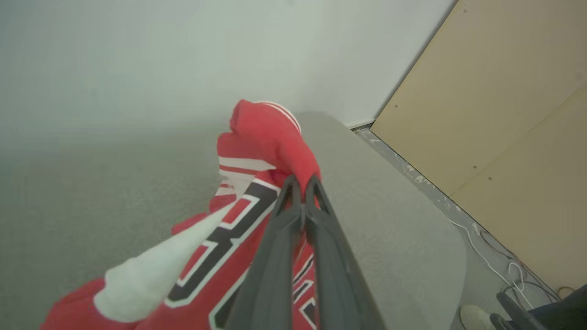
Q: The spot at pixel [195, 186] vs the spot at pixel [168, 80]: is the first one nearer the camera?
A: yes
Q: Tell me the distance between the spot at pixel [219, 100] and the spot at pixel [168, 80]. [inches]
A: about 5.4 inches
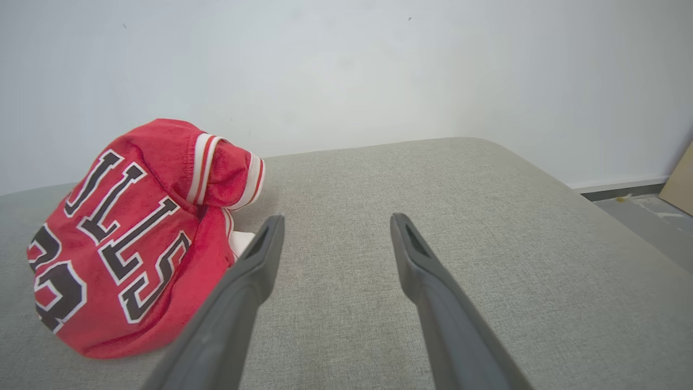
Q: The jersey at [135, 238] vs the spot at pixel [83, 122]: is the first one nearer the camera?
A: yes
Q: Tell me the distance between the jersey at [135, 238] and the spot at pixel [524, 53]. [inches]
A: about 30.9 inches
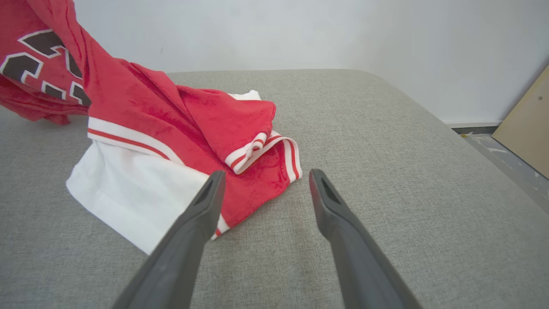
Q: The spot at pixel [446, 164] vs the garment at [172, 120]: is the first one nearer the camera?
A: no
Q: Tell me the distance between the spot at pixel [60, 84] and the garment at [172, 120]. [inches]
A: about 4.5 inches
